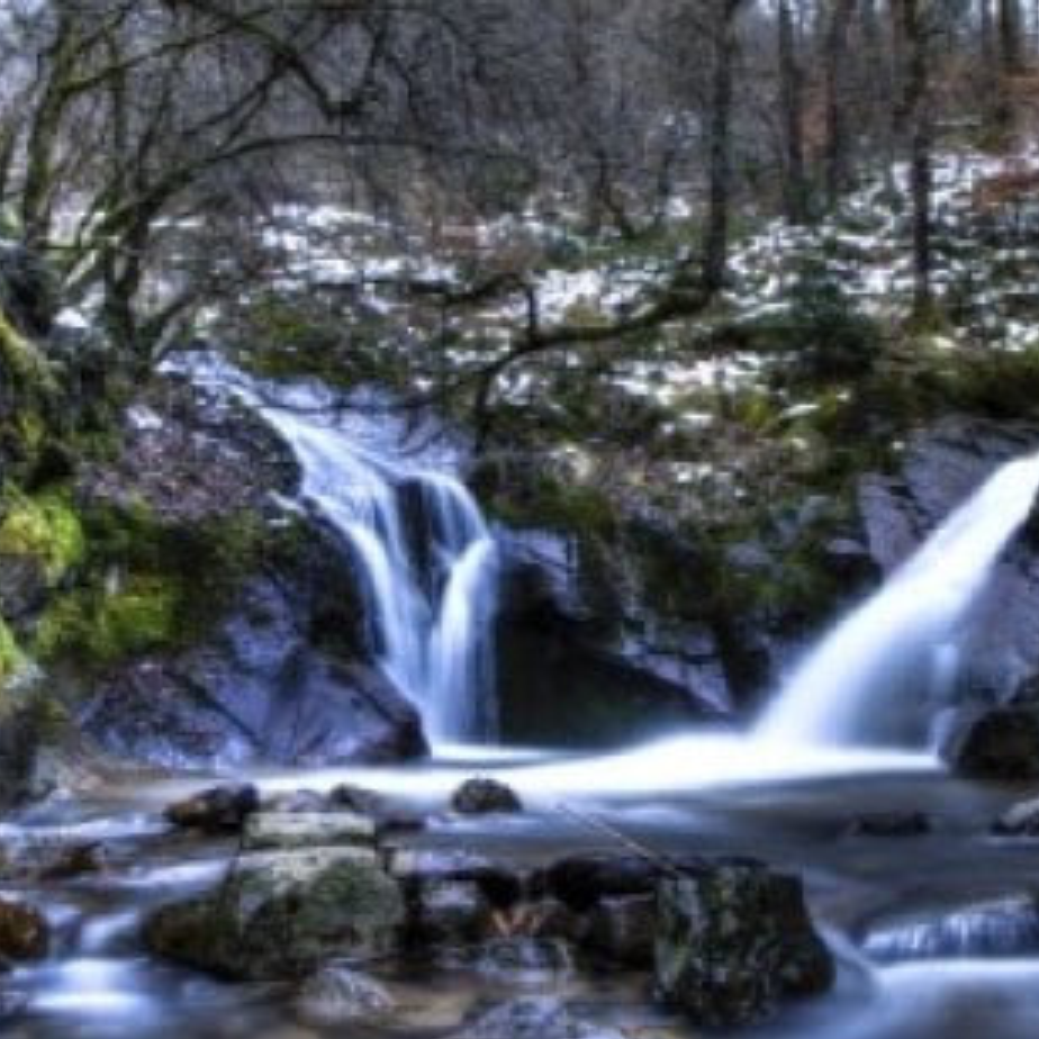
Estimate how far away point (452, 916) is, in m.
6.238
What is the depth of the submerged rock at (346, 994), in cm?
559.0
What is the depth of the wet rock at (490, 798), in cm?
882.0
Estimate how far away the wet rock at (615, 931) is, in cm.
601.2
